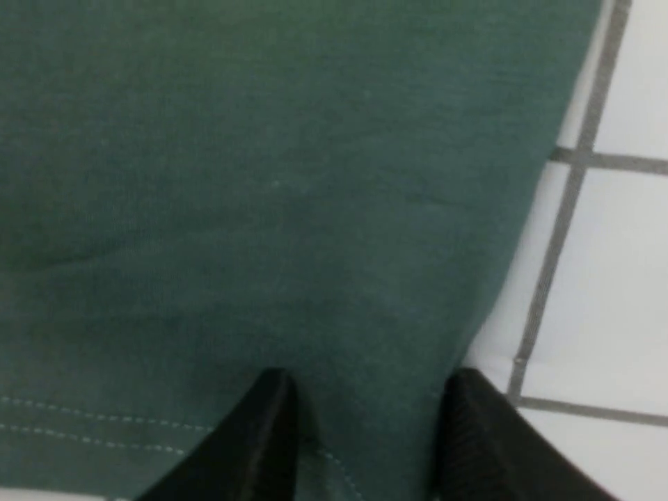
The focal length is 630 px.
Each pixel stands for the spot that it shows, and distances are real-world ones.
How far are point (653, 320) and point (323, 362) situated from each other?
6.0cm

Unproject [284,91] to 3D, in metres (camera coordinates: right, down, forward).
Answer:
(-0.008, -0.026, 0.102)

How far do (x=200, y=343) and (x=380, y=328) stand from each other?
0.03 meters

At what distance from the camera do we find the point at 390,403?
0.11 metres

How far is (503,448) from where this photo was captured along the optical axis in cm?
8.5

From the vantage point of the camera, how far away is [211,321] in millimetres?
114

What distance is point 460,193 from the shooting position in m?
0.10

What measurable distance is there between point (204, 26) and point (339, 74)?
2.1 cm

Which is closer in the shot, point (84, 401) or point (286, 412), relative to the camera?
point (286, 412)

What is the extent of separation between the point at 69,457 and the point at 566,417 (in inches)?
3.84

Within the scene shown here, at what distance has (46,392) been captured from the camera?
121 mm

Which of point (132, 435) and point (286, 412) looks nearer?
point (286, 412)

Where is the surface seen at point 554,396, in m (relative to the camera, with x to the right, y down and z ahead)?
(0.043, 0.029, 0.121)

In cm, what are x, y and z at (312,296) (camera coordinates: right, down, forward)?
(-0.4, 0.8, 11.2)

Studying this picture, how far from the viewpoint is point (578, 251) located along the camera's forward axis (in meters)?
0.11

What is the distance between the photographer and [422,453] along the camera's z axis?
11.9 centimetres

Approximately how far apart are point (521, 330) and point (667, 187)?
0.114ft

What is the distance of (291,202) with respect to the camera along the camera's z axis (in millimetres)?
108

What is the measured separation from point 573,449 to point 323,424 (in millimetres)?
51

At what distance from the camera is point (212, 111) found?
10.2 cm
